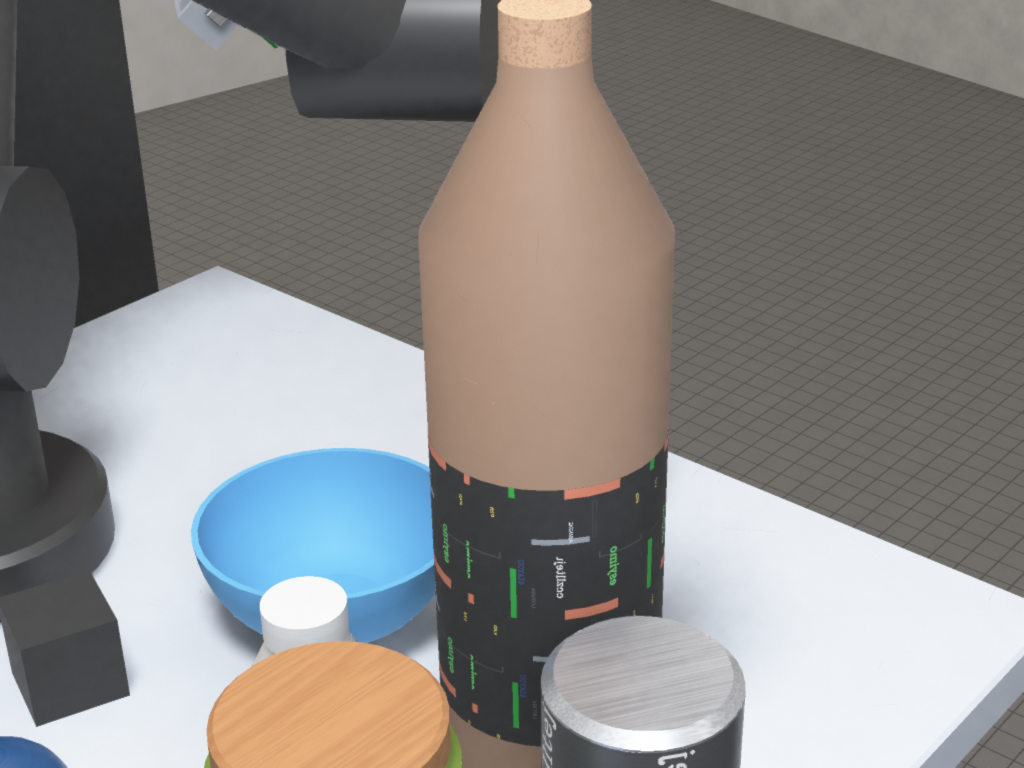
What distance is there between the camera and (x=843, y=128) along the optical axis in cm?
362.2

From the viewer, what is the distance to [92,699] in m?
0.708

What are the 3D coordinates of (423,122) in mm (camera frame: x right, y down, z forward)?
(-197, -583, 3699)

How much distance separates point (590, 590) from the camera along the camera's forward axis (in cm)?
59.2

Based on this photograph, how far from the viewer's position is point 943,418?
254.3 centimetres

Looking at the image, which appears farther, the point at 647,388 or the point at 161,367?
the point at 161,367

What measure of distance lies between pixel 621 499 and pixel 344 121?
3.223m

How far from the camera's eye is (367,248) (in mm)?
3121

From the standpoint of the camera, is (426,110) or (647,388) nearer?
(647,388)

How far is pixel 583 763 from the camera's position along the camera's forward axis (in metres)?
0.520

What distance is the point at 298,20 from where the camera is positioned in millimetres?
868

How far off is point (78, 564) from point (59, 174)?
0.385m

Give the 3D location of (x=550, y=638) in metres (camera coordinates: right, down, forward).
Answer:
(0.014, 0.092, 0.600)

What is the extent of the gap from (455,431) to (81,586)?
0.231 metres

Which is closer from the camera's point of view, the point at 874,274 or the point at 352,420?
the point at 352,420

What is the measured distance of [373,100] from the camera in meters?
0.929

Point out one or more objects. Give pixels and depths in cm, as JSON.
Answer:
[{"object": "cube", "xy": [64, 647], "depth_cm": 68.9}]

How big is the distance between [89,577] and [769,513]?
0.331 meters
